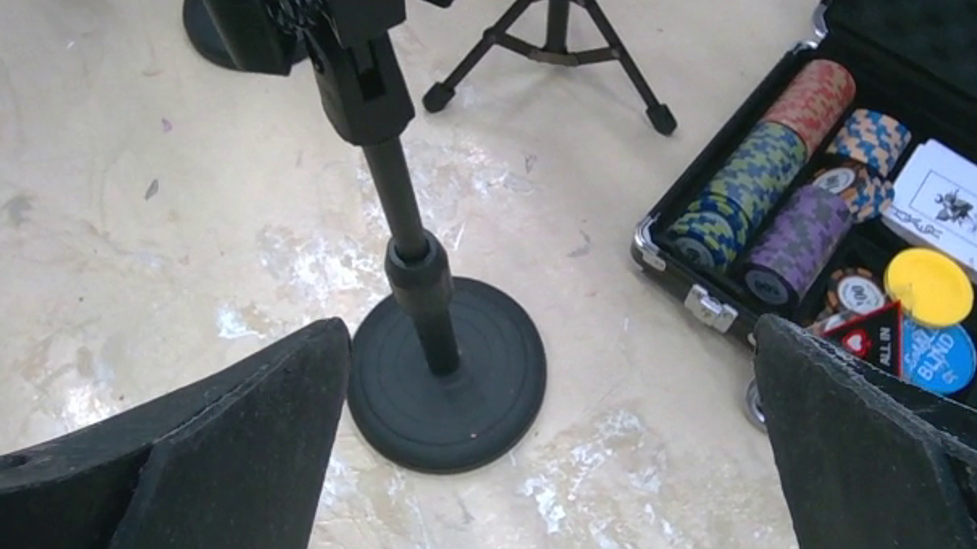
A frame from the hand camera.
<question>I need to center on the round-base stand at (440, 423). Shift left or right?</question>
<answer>Left.</answer>
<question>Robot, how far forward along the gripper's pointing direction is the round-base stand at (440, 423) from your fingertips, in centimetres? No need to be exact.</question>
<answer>Roughly 10 centimetres.</answer>
